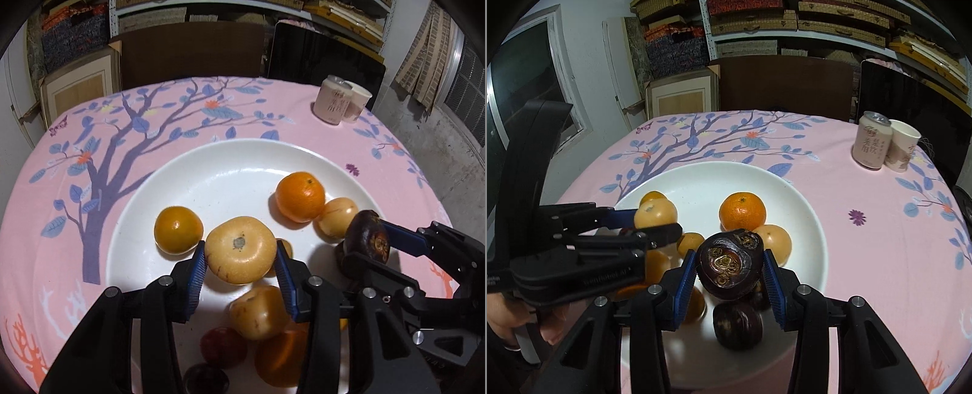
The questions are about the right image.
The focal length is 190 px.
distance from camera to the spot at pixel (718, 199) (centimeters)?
24.2 cm, roughly.

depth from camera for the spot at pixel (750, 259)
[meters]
0.105 m, roughly.

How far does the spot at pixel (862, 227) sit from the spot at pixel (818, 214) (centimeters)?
About 6.3 cm, straight-line.

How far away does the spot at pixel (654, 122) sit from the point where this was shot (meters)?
The camera is 0.530 m from the spot at pixel (654, 122).

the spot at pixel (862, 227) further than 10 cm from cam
Yes

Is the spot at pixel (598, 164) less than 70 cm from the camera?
Yes

